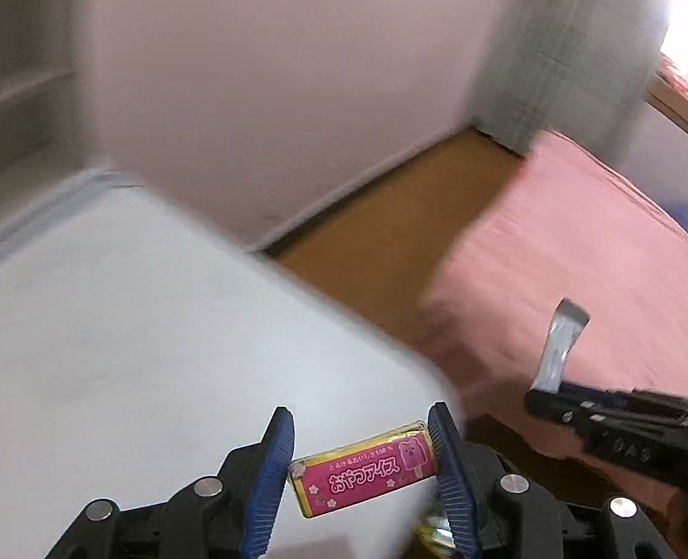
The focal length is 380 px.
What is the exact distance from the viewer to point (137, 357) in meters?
0.23

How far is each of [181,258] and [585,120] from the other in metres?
2.80

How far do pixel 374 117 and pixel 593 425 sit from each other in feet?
4.11

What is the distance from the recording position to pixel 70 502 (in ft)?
0.49

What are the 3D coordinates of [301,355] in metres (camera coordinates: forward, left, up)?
(0.257, 0.030, -0.052)

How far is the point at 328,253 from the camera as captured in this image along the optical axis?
1.27 m

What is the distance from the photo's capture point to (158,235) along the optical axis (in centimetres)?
31.8

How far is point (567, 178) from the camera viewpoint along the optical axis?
1301 mm

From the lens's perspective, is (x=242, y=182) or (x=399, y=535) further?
(x=242, y=182)

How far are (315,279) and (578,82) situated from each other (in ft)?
7.58

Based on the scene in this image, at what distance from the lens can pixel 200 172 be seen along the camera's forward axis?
0.71 m

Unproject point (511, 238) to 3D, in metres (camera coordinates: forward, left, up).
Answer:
(0.829, -0.393, 0.105)

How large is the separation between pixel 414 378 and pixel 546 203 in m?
1.03

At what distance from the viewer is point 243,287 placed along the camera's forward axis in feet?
0.96

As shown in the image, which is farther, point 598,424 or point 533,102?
point 533,102

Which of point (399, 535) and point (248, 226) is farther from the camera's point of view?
point (248, 226)

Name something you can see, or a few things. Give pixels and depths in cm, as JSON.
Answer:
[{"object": "white desk", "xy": [109, 352], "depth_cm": 22.9}, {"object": "wrapper", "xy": [362, 471], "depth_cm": 9.2}]

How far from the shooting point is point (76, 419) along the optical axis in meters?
0.19
